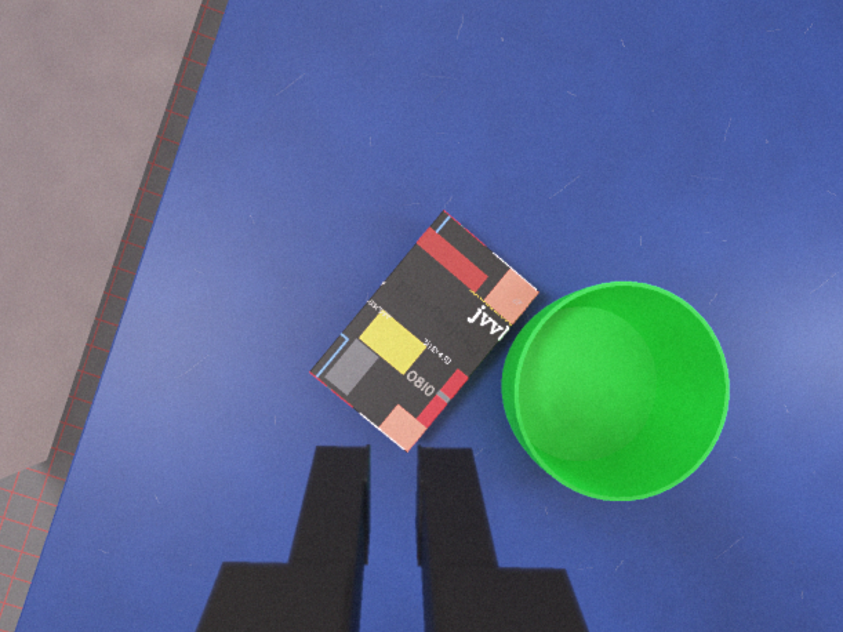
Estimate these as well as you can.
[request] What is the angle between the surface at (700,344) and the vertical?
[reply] 3°.
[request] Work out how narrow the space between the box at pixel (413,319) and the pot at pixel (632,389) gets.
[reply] 0.8 centimetres.
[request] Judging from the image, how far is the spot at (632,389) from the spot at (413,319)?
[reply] 17.9 centimetres.
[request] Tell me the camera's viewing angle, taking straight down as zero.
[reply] 8°.
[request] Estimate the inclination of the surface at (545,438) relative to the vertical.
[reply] 90°.
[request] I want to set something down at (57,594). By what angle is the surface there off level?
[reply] 0°.
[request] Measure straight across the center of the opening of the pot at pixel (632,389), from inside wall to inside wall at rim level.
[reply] 13.1 centimetres.
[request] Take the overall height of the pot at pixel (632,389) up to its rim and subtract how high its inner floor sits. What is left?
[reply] 6.4 centimetres.
